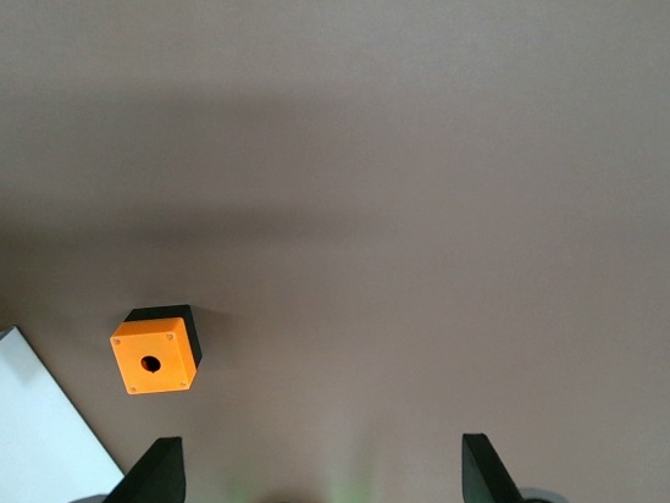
[request] Is the spot at pixel 87,322 located more distant from the camera compared to the spot at pixel 288,498? Write 1 for yes and 0 for no.
[reply] 0
[request] Say the depth of the spot at pixel 386,0. Give it in inches. Number only.
[reply] 17.7
[request] what is distance of the spot at pixel 166,296 to the camera
Give it in inches. Number only.
[reply] 22.1
